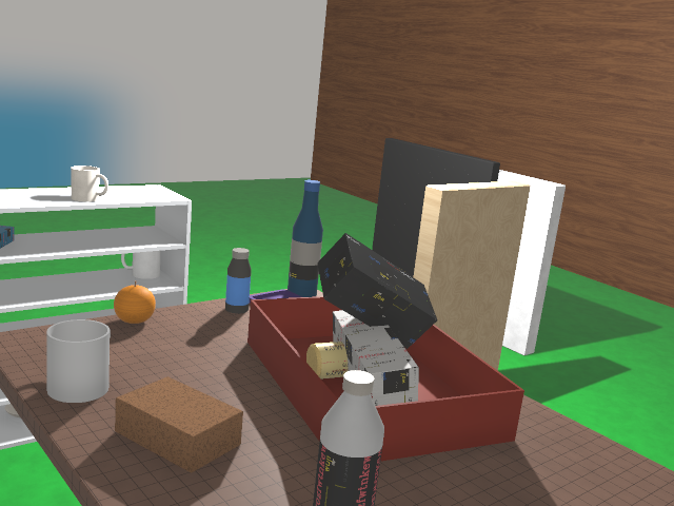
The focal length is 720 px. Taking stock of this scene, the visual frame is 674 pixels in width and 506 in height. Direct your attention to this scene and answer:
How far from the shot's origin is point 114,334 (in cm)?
116.9

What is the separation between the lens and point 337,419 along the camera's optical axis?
2.298ft

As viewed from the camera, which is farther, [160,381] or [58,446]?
[160,381]

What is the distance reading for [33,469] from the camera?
6.343 ft

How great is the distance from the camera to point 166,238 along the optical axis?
2217 mm

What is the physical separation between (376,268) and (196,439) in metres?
0.391

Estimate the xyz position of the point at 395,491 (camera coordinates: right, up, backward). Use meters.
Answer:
(0.067, -0.274, -0.827)

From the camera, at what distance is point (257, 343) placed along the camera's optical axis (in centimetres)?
114.5

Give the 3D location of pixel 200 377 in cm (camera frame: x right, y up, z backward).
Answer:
(-19.9, -18.2, -105.3)

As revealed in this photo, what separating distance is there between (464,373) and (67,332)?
56.8cm

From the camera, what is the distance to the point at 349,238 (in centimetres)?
108.9

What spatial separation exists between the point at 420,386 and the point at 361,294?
0.174m

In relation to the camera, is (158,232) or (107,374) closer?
(107,374)

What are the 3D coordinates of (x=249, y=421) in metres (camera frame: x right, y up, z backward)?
(-0.115, -0.221, -0.947)

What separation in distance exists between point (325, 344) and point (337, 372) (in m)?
0.045

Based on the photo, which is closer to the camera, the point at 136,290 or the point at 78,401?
the point at 78,401

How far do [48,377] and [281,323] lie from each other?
38.7 centimetres

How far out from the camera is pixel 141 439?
861 millimetres

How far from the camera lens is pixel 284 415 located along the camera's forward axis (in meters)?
0.970

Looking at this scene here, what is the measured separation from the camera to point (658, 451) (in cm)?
238.1

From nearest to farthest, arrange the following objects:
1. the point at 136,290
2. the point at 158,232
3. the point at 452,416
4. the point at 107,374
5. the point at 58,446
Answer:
the point at 58,446 < the point at 452,416 < the point at 107,374 < the point at 136,290 < the point at 158,232

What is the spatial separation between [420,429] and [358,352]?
0.518ft

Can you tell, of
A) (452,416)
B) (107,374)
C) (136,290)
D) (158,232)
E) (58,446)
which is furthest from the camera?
(158,232)
